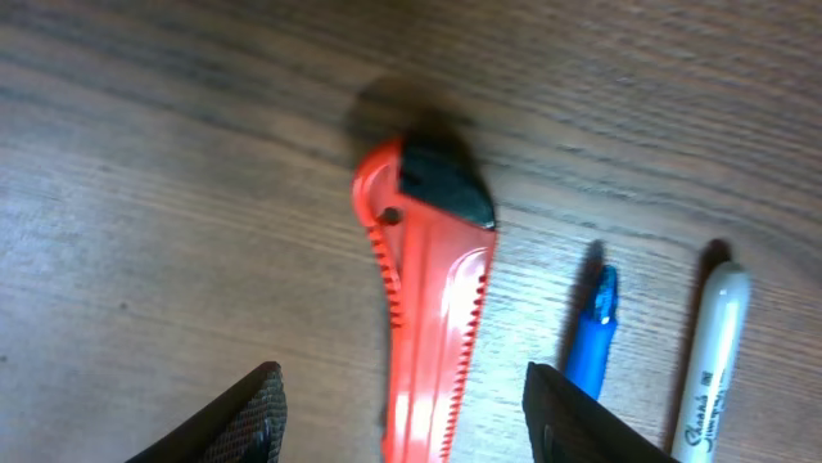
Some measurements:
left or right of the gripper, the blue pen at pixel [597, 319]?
Right.

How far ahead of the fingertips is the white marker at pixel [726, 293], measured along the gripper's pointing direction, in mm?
Approximately 28 mm.

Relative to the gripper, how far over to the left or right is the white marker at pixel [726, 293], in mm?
Right: 91 mm.

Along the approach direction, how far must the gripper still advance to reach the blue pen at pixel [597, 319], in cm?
Approximately 3.0 cm.

